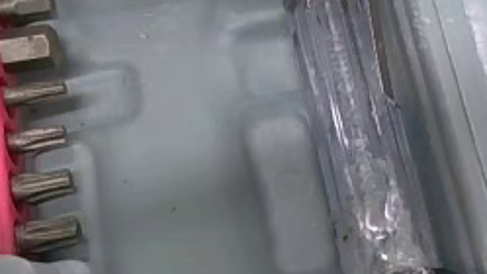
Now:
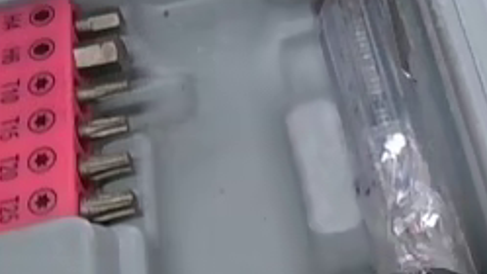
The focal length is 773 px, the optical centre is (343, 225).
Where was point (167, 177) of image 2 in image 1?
[111, 193]
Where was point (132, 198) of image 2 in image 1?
[75, 226]
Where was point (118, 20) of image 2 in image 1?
[48, 3]
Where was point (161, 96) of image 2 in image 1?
[99, 92]
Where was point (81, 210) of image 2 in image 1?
[17, 242]
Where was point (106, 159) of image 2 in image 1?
[43, 179]
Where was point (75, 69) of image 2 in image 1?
[0, 66]
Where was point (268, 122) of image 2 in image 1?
[225, 132]
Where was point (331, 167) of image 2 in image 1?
[298, 195]
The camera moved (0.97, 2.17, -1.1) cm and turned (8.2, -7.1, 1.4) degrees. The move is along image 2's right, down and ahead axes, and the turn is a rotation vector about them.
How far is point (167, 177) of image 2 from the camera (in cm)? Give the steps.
Match in image 1: (111, 193)
Lens distortion: small
Corrected for the turn = (111, 193) rotated by (-8.2, 7.1, -1.4) degrees = (212, 308)
Shift in y = 308 − 177 = 131 px
Pixels from centre = 308 − 225 = 83 px
Depth = (focal length × move down − pixels from centre × move ahead) / shift = (773 × 2.17 − 83 × (-1.1)) / 131 = (1677.41 − (-91.3)) / 131 = 1768.71 / 131 = 13.5 cm
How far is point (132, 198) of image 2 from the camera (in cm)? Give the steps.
Match in image 1: (75, 226)
Lens distortion: small
Corrected for the turn = (75, 226) rotated by (-8.2, 7.1, -1.4) degrees = (178, 341)
Shift in y = 341 − 198 = 143 px
Pixels from centre = 341 − 225 = 116 px
Depth = (focal length × move down − pixels from centre × move ahead) / shift = (773 × 2.17 − 116 × (-1.1)) / 143 = (1677.41 − (-127.6)) / 143 = 1805.01 / 143 = 12.6 cm
